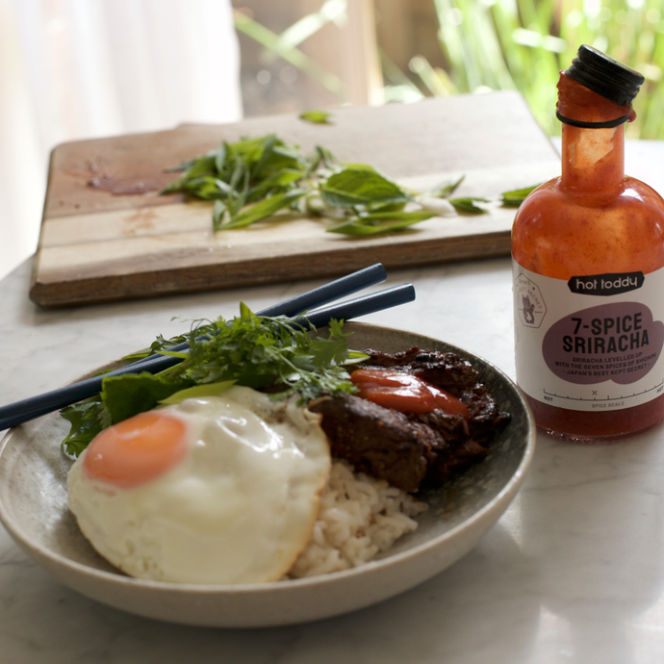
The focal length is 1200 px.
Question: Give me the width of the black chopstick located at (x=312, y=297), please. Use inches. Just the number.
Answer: 0.3

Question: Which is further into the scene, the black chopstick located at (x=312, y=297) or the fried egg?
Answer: black chopstick

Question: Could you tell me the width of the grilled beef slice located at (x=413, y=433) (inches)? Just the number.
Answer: 2.8

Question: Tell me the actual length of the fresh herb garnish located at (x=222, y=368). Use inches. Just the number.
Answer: 4.8

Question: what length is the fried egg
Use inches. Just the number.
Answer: 3.8

